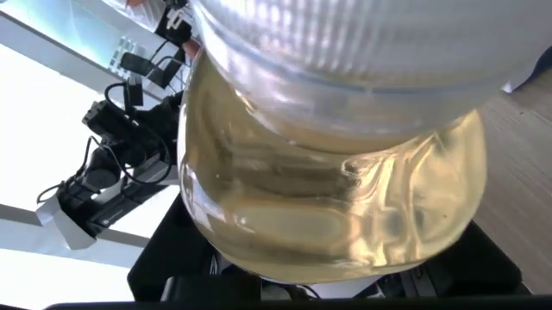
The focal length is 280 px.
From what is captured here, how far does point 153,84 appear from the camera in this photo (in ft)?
13.686

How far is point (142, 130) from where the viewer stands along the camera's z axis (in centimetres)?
52.0

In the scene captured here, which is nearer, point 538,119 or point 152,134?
point 538,119

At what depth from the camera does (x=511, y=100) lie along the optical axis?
0.371 meters

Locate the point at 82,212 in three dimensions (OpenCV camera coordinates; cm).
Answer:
(-40.2, 12.4, 58.3)

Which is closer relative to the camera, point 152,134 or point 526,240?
point 526,240

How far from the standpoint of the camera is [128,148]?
1.731ft

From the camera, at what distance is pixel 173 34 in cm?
344.5

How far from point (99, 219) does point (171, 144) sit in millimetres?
241

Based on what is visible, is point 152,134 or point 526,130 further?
point 152,134

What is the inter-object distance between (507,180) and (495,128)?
0.075 meters

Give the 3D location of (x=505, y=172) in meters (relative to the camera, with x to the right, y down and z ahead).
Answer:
(0.280, 0.024, 0.340)

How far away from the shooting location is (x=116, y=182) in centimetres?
56.1

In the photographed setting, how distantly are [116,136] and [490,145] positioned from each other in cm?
58.4

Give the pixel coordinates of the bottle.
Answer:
(336, 198)

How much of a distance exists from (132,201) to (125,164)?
3.61 inches

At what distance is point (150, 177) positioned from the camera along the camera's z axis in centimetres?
56.5

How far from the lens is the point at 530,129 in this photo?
343 millimetres
